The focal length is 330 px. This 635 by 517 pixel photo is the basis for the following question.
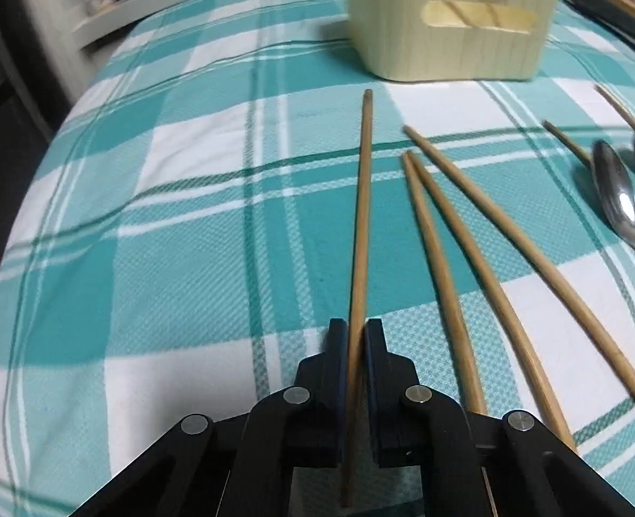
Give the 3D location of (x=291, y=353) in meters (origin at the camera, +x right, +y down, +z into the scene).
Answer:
(-0.010, 0.037, 0.126)

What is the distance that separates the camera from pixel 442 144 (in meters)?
0.18

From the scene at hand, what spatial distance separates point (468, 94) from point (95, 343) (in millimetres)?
284

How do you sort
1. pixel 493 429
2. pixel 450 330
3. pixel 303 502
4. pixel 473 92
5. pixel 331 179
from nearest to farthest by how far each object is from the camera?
pixel 493 429, pixel 303 502, pixel 450 330, pixel 331 179, pixel 473 92

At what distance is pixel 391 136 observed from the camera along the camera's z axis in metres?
0.18

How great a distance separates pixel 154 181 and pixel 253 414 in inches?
6.66

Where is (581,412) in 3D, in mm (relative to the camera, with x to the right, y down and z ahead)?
(106, 66, 92)

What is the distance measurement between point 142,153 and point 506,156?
0.799 ft

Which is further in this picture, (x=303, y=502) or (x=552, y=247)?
(x=552, y=247)

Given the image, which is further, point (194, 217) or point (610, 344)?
point (194, 217)

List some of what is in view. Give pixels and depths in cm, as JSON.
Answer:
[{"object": "checked tablecloth", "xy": [167, 212], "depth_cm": 17.1}, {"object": "wooden holder", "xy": [440, 4], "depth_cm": 15.7}]

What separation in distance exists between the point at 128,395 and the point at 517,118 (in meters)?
0.28

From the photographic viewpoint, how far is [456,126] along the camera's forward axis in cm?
18.3

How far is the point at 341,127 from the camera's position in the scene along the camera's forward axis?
19.1 cm

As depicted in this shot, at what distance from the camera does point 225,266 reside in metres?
0.15

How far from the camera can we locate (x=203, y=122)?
0.701 feet

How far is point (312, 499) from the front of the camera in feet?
0.31

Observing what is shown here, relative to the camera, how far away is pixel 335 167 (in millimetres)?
173
